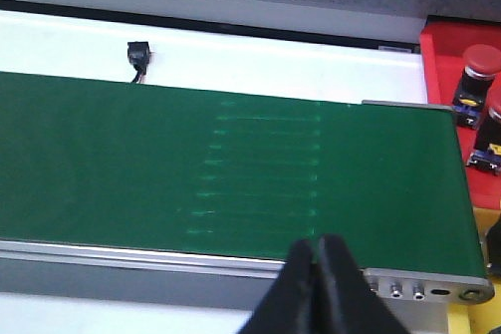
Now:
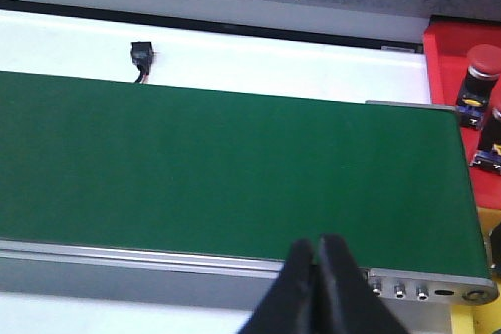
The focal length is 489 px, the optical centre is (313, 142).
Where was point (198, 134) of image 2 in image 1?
[194, 134]
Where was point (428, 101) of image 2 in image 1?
[425, 101]
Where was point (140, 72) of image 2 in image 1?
[137, 72]
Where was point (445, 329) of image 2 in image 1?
[442, 328]
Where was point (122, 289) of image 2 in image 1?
[118, 289]
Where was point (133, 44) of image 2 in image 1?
[130, 44]
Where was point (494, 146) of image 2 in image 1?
[490, 145]
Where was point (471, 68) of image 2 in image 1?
[467, 68]
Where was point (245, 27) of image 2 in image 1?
[242, 27]
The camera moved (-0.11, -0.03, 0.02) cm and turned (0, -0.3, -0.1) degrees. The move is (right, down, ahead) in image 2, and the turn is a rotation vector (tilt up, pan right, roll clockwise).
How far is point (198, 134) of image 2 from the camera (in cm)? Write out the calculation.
Same point in image 1: (194, 134)
Lens distortion: small
Without the rotation = (194, 134) rotated by (0, 0.3, 0.1) degrees = (197, 134)
Disparity in x = 197 - 198 = -1 px, too small to triangulate
Estimated depth: about 36.4 cm
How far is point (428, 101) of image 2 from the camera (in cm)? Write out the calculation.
Same point in image 1: (425, 101)
Lens distortion: small
Without the rotation = (425, 101) rotated by (0, 0.3, 0.1) degrees = (428, 101)
Disparity in x = 428 - 428 = 0 px, too small to triangulate
Estimated depth: about 51.1 cm
